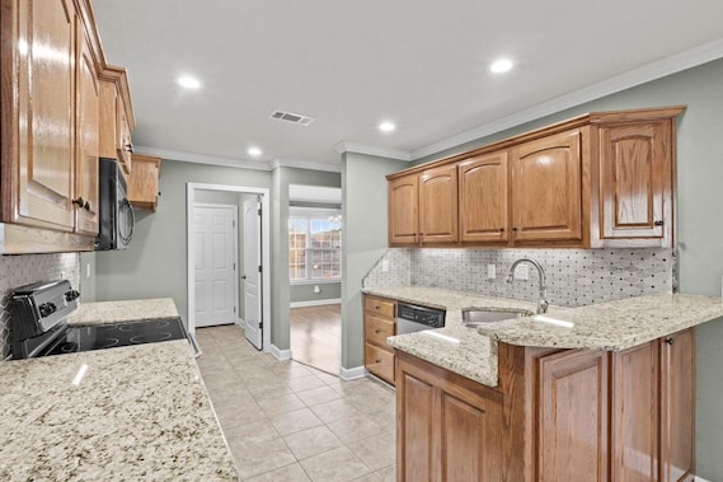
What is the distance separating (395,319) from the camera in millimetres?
3417

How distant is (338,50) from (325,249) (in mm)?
7016

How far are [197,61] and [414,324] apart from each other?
8.18 feet

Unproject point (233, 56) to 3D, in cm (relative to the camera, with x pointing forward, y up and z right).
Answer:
(214, 106, -73)

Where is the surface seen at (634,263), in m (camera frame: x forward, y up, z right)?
(2.25, -0.15, 1.78)

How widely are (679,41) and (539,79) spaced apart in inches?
27.9

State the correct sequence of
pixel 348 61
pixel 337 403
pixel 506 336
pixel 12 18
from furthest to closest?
pixel 337 403
pixel 348 61
pixel 506 336
pixel 12 18

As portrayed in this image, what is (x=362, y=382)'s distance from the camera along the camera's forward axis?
373 centimetres

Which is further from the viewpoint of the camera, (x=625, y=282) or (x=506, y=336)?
(x=625, y=282)

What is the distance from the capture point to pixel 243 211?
5.72m

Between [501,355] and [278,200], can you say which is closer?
[501,355]

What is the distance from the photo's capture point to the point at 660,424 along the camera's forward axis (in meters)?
1.65

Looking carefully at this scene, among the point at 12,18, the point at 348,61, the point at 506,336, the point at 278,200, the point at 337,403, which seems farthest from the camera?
the point at 278,200

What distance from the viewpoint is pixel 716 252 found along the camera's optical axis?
1.90 metres

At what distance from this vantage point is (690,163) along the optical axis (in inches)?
79.1

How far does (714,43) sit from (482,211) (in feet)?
5.26

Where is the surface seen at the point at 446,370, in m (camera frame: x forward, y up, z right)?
(1.42, -0.53, 0.35)

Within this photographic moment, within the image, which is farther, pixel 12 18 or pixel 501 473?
pixel 501 473

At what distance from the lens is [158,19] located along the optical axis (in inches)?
71.8

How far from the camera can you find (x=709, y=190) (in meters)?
1.94

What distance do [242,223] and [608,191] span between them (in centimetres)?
530

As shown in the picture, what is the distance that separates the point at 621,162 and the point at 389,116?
5.70ft

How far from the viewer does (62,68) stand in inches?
41.7
